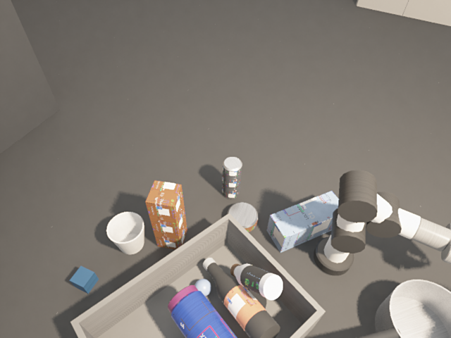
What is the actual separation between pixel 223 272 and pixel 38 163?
0.714m

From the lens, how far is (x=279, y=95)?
1.331m

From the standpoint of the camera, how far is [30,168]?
3.452 ft

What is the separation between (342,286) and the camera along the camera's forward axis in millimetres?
822

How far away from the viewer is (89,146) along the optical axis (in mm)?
1123

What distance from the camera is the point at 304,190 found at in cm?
101.6

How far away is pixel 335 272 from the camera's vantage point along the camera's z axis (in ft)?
2.691

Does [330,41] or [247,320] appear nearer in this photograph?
[247,320]

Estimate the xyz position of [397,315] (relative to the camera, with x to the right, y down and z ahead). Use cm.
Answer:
(40.0, 34.1, 77.5)

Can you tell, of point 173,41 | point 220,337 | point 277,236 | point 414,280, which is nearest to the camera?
point 220,337

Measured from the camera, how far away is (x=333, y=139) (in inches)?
46.04

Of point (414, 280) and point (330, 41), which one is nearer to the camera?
point (414, 280)

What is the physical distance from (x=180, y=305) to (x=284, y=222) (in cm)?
33.5

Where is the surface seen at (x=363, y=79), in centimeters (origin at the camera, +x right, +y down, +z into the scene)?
(58.9, -37.9, 141.4)

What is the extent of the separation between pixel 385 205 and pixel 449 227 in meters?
0.169

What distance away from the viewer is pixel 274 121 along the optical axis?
4.020 feet

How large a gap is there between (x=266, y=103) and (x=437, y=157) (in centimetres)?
62.1

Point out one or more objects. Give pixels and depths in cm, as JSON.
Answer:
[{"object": "bottle", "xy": [242, 303], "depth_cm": 69.3}, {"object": "can", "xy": [231, 177], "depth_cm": 91.1}]
